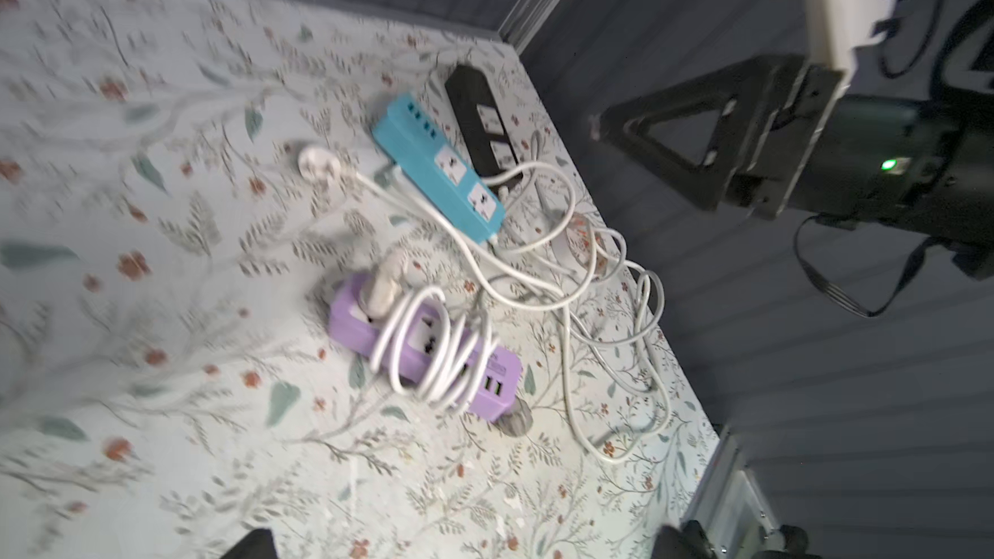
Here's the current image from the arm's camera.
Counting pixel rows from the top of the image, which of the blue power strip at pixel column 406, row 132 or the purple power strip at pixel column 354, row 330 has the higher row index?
The purple power strip.

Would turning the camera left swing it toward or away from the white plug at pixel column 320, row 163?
Toward.

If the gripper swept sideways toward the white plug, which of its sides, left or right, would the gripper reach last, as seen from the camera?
Left.

